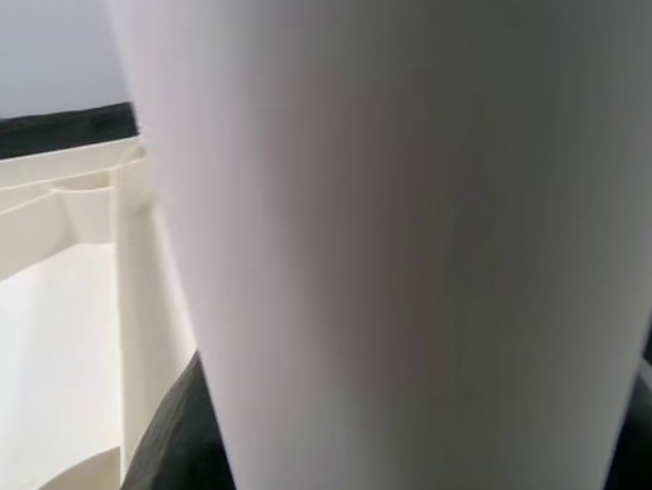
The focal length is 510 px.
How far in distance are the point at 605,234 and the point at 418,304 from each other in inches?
0.75

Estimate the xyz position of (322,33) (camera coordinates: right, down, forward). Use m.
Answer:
(0.000, -0.017, 0.040)

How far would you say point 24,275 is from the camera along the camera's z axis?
0.33m

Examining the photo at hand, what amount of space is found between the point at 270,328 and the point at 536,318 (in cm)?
2.8

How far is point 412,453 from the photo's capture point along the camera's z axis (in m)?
0.06

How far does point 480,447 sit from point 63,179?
1.152ft

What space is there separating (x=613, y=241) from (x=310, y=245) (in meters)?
0.03

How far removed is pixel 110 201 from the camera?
13.15 inches

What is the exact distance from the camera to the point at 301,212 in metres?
0.05

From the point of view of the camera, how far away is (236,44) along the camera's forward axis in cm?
4.2

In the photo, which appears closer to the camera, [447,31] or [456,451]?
[447,31]

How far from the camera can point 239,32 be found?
0.137 feet

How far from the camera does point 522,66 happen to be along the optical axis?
40 mm

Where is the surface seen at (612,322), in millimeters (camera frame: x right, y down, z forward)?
(31, 8, 54)

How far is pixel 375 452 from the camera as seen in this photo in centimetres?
6.0

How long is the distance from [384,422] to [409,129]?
1.32 inches

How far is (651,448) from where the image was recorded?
0.06m

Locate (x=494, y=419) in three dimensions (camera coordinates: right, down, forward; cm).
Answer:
(1.9, 2.0, 5.7)

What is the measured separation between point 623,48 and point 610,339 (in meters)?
0.03
